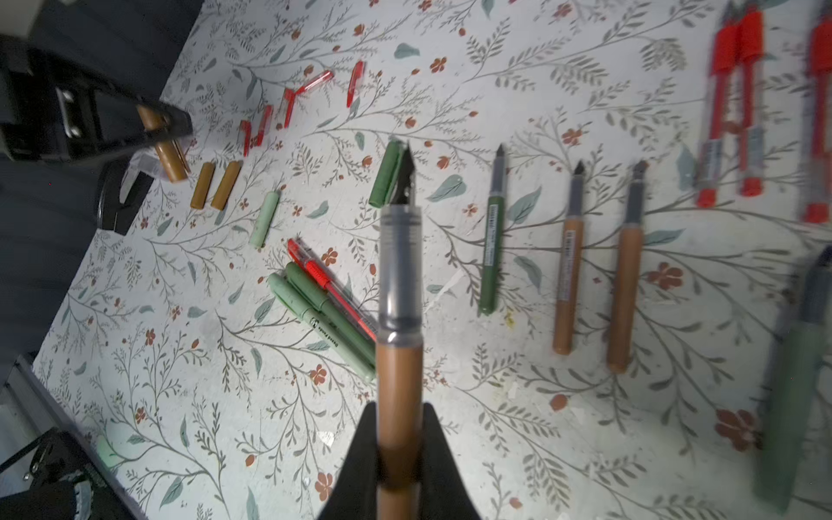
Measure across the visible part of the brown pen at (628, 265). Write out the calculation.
Actual size ≈ 12.8 cm
Edges: (617, 373), (639, 162)
Size in the image = sqrt((639 - 617)^2 + (373 - 162)^2) = 212 px
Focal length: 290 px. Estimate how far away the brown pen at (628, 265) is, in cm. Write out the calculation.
Depth = focal length * actual size / size in the image = 290 * 12.8 / 212 = 17.5 cm
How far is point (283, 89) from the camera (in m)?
0.365
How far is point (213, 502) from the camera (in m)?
0.252
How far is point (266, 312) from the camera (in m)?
0.284
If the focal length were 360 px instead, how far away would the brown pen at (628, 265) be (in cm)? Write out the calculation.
Depth = focal length * actual size / size in the image = 360 * 12.8 / 212 = 21.7 cm
